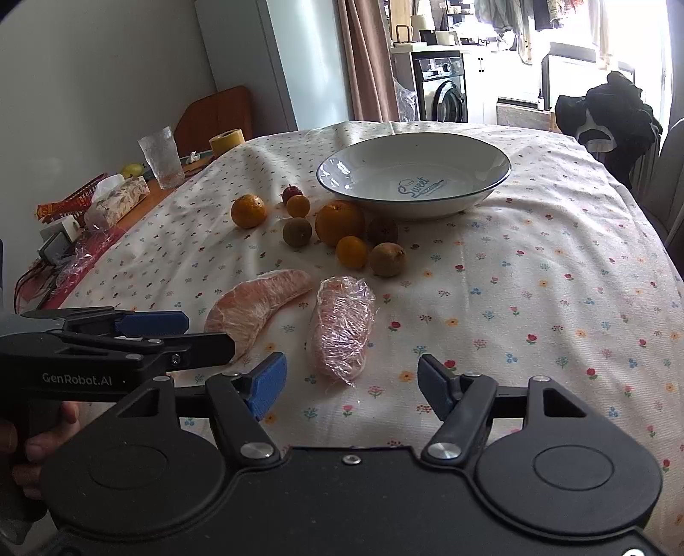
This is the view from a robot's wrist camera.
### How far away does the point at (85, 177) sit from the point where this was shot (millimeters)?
About 935 millimeters

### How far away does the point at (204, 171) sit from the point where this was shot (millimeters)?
About 553 millimeters

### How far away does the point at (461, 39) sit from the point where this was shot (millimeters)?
About 1968 millimeters

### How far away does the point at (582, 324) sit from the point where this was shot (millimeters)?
About 168 millimeters

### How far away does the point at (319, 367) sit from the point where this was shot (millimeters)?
About 174 millimeters

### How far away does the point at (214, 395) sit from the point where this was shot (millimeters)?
About 76 millimeters

